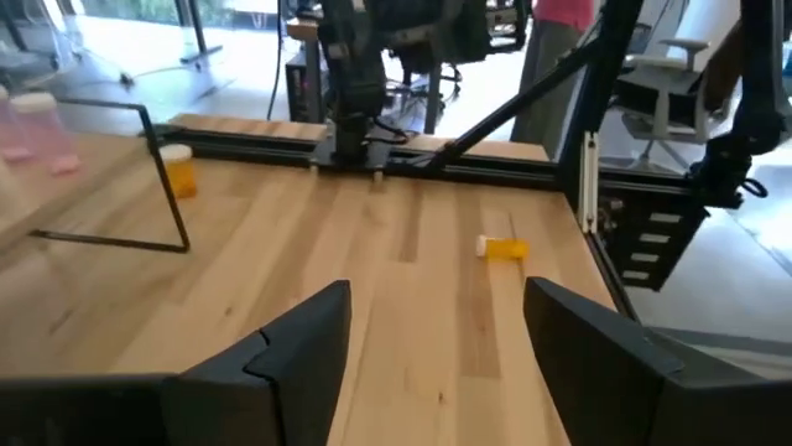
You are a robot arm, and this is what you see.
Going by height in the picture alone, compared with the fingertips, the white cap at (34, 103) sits higher.
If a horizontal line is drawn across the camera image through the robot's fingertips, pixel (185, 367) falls below it.
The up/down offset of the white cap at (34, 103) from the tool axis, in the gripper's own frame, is 4.0 centimeters up.
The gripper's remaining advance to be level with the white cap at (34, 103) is 22.1 centimeters.
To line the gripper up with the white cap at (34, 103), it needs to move 29.2 centimeters left.
